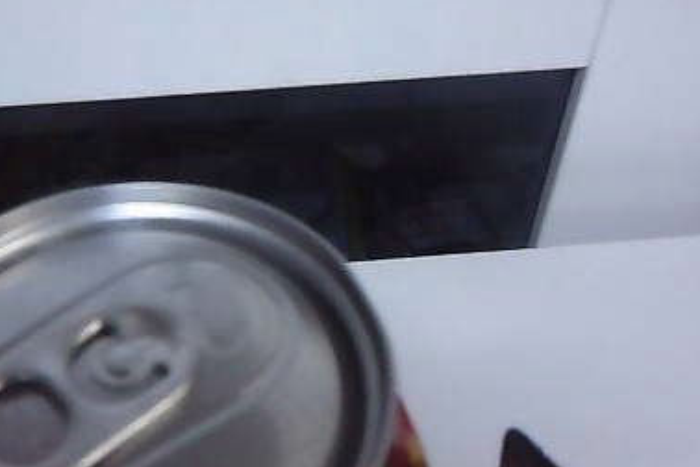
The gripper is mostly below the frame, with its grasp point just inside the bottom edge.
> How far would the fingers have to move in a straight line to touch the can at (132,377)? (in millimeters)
Roughly 19 millimeters.
